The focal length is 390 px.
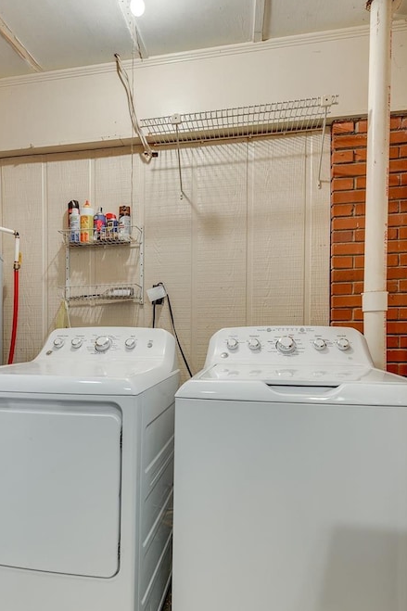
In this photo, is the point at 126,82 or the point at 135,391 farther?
the point at 126,82

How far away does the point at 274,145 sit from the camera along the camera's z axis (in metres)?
2.16

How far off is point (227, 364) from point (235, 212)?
0.97 m

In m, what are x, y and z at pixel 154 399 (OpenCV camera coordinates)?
(-0.17, 0.32, 1.27)

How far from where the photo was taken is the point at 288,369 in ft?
4.60

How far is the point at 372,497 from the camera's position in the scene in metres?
0.97

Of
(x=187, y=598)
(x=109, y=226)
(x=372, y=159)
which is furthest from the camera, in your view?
(x=109, y=226)

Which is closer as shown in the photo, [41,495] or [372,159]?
[41,495]

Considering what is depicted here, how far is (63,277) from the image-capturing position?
227 centimetres

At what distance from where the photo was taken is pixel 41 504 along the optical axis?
1.06m

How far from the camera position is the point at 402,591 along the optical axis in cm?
95

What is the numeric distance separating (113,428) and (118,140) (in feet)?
5.66

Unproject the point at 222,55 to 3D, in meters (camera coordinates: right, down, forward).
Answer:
(0.09, -1.31, 2.16)

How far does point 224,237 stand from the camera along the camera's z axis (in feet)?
7.08

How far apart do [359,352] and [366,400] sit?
0.64 meters

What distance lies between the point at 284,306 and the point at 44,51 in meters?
1.89

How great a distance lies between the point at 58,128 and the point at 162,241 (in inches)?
35.4

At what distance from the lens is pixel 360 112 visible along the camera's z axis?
6.74 feet

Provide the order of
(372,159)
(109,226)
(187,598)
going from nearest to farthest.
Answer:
(187,598) → (372,159) → (109,226)

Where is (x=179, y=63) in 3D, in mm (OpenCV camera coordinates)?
(-140, -1296, 2190)

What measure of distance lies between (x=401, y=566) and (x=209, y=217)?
1719 mm

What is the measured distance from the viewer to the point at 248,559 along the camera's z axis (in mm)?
980

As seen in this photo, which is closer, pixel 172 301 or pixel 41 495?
pixel 41 495
